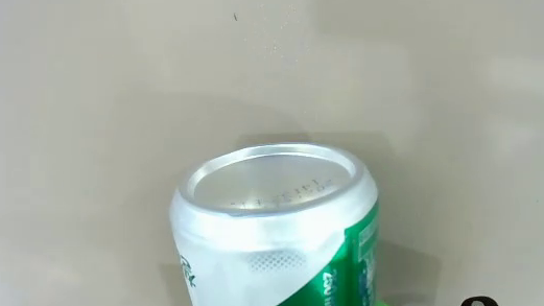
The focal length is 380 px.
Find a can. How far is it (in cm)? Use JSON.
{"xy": [273, 220], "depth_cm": 7.9}
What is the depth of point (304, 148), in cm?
11.0
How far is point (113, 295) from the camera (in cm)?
16.2
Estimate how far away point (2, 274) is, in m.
0.18
